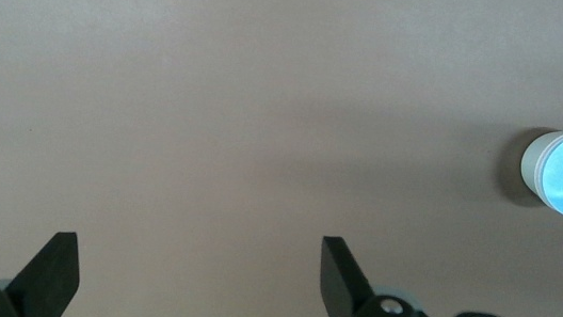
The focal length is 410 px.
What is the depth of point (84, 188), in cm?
62.0
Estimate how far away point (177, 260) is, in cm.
63.3
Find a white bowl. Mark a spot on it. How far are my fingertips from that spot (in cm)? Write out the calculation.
Where the fingertips would meet: at (200, 260), depth: about 16.4 cm
White bowl: at (529, 163), depth: about 57.6 cm
Ahead = object depth - fingertip depth = 57.6 - 16.4 = 41.2 cm
Right of the fingertips: about 43.7 cm
Down from the fingertips: about 2.2 cm
Total distance = sqrt(ahead^2 + right^2 + down^2) = sqrt(41.2^2 + 43.7^2 + 2.2^2) = 60.1 cm
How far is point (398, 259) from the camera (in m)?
0.626
